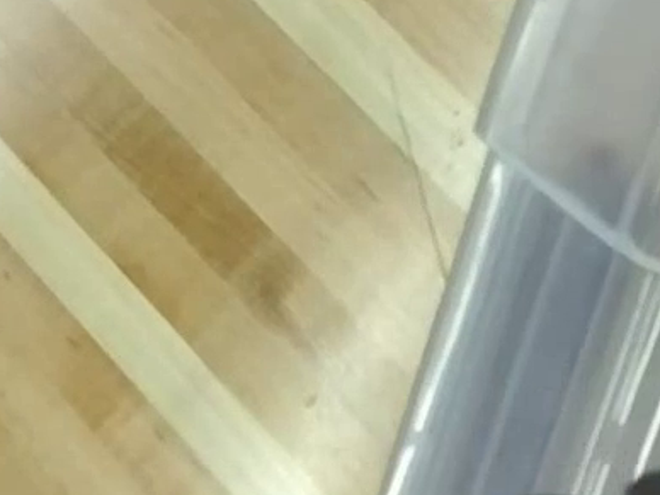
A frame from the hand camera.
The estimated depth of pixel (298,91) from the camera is 17 inches.
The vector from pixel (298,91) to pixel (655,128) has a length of 9 inches.
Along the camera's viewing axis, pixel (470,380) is 9 inches out.
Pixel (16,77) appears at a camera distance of 19 inches.
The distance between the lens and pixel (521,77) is 9 inches.
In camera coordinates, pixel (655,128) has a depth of 8 inches.
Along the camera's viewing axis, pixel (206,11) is 18 inches out.
